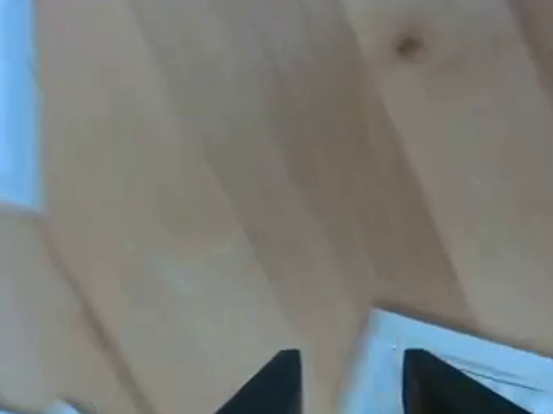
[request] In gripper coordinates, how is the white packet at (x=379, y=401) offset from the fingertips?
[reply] 0.3 inches to the right, 1.0 inches down and 1.3 inches forward, gripper frame.
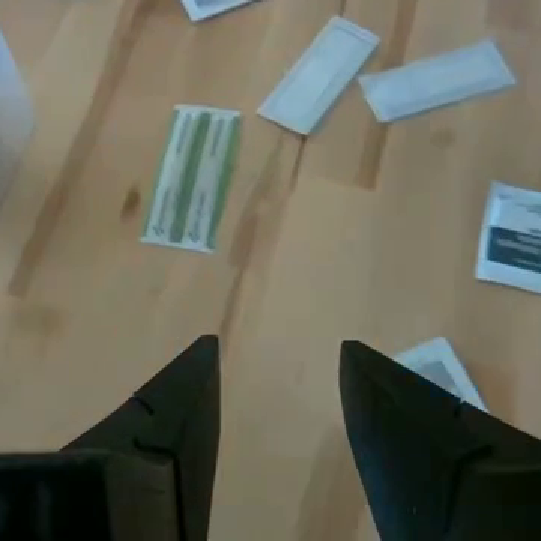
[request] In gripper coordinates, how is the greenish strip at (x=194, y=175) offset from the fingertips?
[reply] 1.5 inches to the left, 0.6 inches up and 7.1 inches forward, gripper frame.
